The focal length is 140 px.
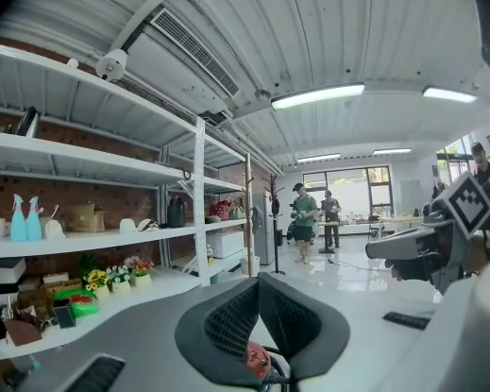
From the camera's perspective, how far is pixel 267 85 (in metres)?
1.782

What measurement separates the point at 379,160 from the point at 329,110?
14.089ft

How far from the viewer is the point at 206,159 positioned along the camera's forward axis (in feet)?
6.297

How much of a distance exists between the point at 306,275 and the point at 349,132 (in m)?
3.422

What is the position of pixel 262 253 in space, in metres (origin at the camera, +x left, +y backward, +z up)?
(-0.330, -2.670, -1.147)

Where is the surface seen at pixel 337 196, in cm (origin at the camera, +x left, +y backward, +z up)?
(-362.6, -495.4, 5.5)

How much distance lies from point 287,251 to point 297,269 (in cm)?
118.4

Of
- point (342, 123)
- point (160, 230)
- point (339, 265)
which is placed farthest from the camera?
point (342, 123)

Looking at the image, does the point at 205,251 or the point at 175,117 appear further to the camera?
the point at 205,251

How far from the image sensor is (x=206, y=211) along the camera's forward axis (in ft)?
6.971

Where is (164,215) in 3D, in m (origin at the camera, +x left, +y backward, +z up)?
(0.860, -1.421, -0.199)

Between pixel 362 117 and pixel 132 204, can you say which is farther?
pixel 362 117

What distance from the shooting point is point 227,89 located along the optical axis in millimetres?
1545

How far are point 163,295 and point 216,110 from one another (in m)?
2.161

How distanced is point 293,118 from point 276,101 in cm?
117.8

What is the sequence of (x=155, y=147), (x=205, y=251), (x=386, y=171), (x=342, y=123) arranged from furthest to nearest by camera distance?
1. (x=386, y=171)
2. (x=342, y=123)
3. (x=155, y=147)
4. (x=205, y=251)

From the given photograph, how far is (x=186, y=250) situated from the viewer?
1705 millimetres

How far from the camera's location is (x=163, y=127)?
1.083 m

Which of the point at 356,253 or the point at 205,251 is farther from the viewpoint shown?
the point at 356,253

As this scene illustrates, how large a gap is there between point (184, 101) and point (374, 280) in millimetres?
3669

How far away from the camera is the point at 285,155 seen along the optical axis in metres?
4.501

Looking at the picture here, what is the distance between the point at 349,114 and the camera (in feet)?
7.284

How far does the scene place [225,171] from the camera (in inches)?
106.79
